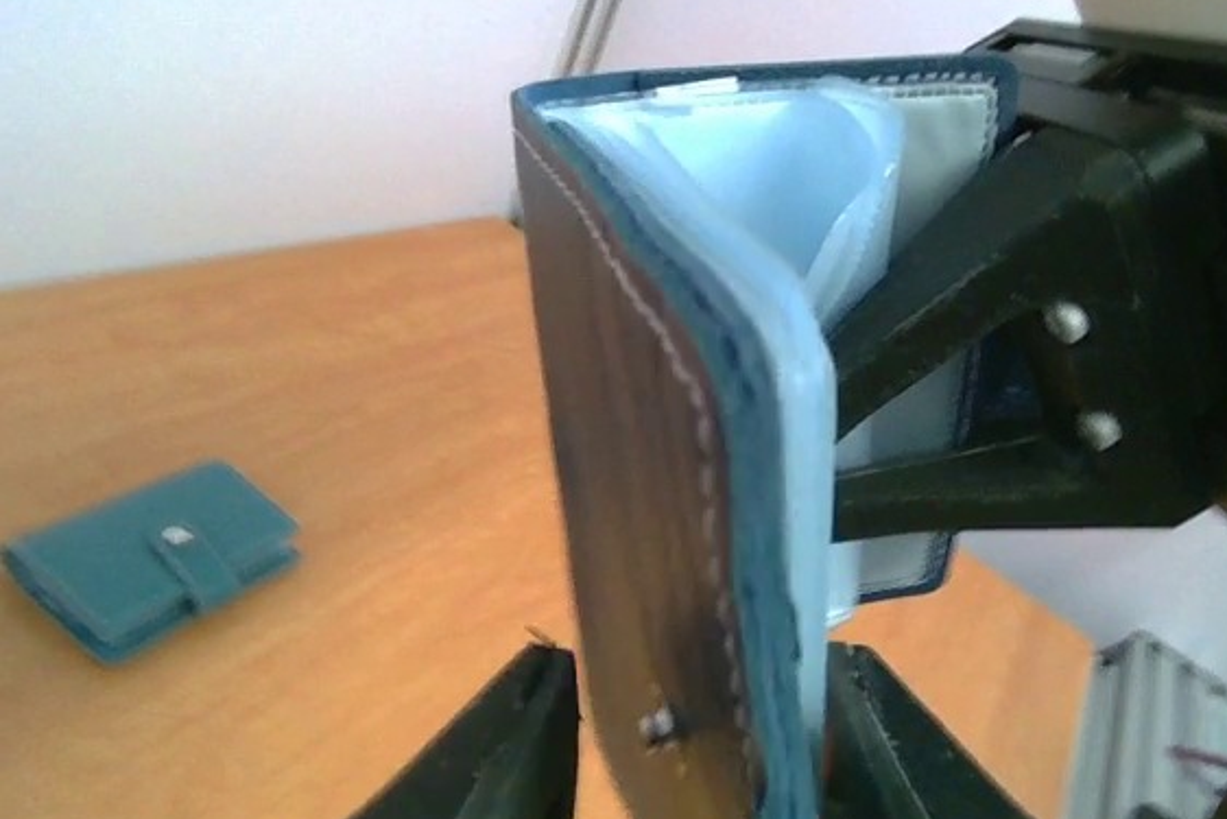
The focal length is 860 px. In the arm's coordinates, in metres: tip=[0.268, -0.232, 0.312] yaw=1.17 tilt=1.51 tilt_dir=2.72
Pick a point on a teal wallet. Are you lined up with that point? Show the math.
Teal wallet: pixel (158, 558)
Where the gripper would land if lowered straight down: below the image
Gap right in the image ~ -0.164 m
Gap up in the image ~ 0.234 m
Image right, in the arm's axes = (cos(yaw), sin(yaw)) = (cos(1.17), sin(1.17)) = (0.390, 0.921)
Image up, in the arm's axes = (-sin(yaw), cos(yaw)) = (-0.921, 0.390)
Move = gap right * image right + gap up * image up = -0.164 * (0.390, 0.921) + 0.234 * (-0.921, 0.390) = (-0.279, -0.060) m
Goal = tip + move = (0.268, -0.232) + (-0.279, -0.060) = (-0.011, -0.292) m
Distance to move = sqrt((-0.279)**2 + (-0.060)**2) = 0.285 m
Lined up (within 0.02 m)? 0.285 >= 0.02, so no
